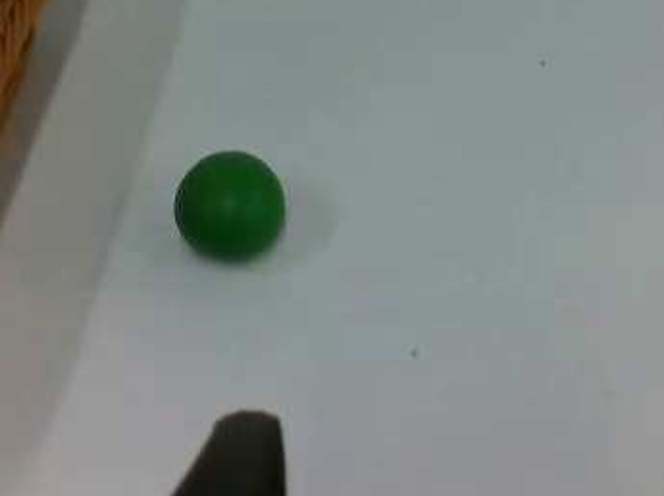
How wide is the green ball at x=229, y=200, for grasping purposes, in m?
0.043
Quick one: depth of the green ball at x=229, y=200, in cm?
45.7
